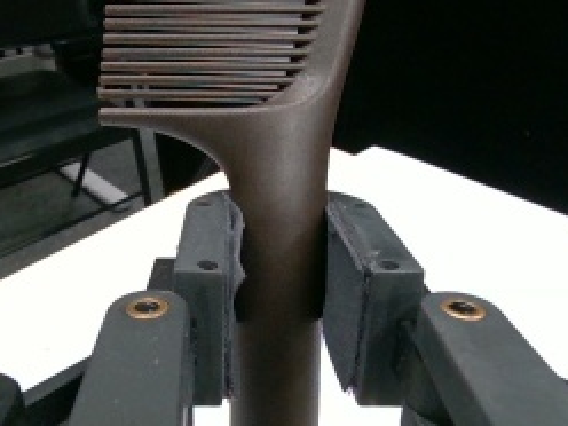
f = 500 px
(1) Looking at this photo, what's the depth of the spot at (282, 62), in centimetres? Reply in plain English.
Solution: Measured from the camera, the spot at (282, 62) is 9.7 cm away.
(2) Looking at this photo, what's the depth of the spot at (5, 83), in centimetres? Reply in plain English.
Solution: Measured from the camera, the spot at (5, 83) is 118.6 cm away.
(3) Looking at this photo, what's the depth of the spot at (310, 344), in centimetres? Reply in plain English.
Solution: Measured from the camera, the spot at (310, 344) is 10.4 cm away.
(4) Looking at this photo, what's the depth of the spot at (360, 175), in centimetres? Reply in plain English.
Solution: Measured from the camera, the spot at (360, 175) is 49.8 cm away.
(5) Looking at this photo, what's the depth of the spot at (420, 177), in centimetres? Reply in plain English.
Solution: Measured from the camera, the spot at (420, 177) is 50.7 cm away.
